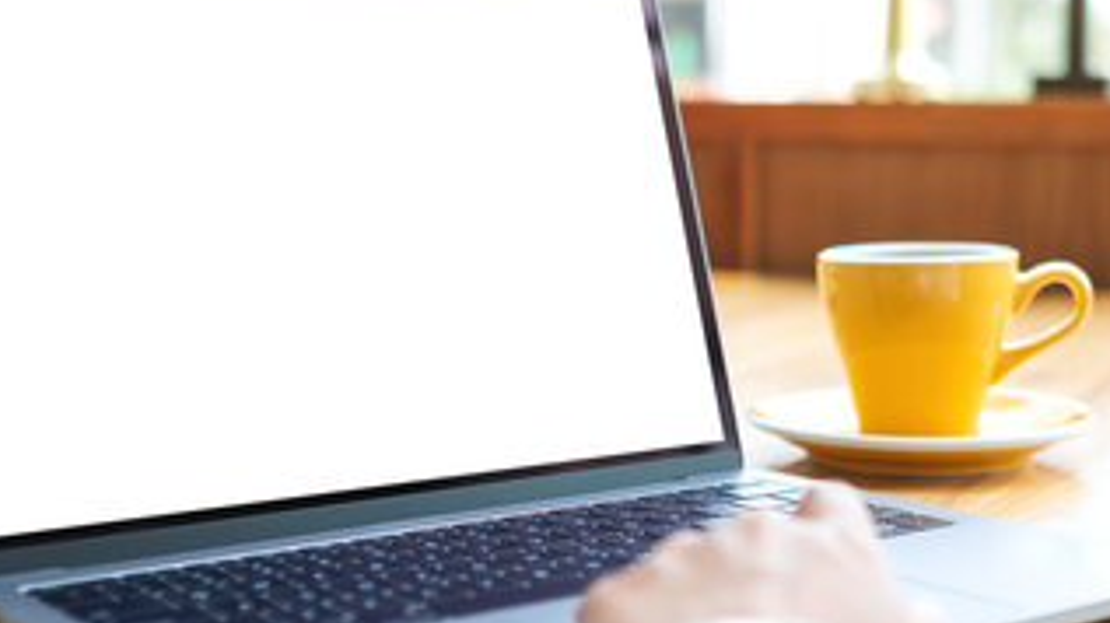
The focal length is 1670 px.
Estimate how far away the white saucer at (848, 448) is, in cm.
87.6
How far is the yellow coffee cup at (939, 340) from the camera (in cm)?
88.5
